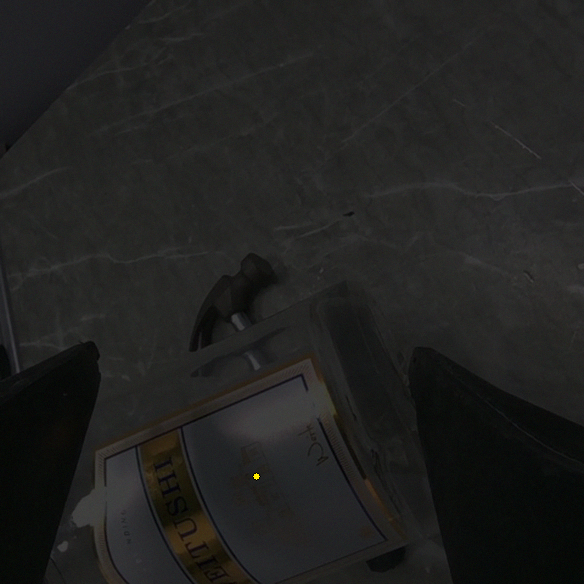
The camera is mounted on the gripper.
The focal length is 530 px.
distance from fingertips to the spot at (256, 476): 3.9 cm
